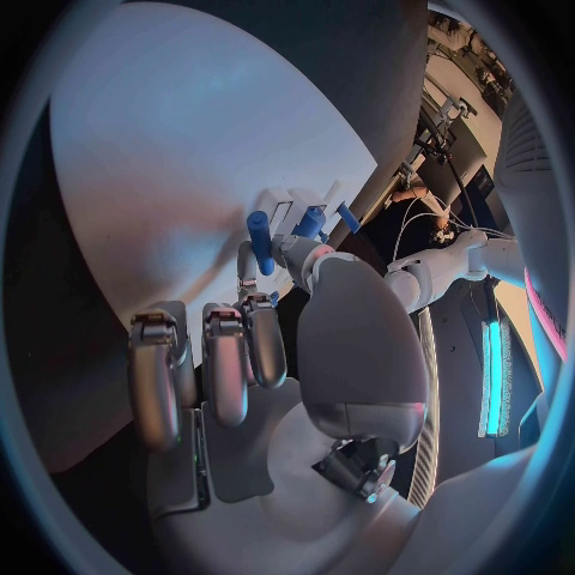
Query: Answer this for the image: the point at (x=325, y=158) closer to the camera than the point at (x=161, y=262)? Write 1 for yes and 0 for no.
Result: 0
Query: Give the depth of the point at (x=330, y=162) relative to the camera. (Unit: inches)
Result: 5.2 in.
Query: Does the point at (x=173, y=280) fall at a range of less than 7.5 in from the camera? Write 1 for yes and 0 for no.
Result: 1
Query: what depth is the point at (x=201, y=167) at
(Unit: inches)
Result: 2.4 in.
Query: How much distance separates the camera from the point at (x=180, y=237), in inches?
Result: 3.1 in.
